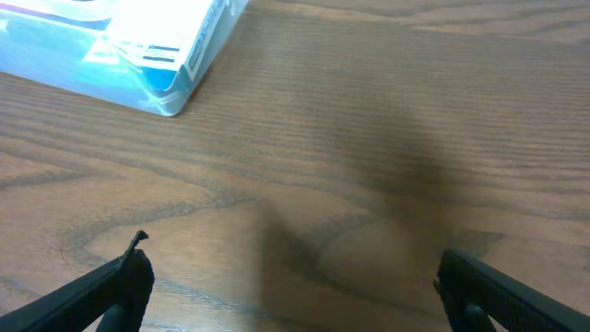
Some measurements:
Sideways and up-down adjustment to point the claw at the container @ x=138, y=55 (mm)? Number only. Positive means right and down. -110, -54
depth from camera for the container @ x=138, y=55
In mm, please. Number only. 211
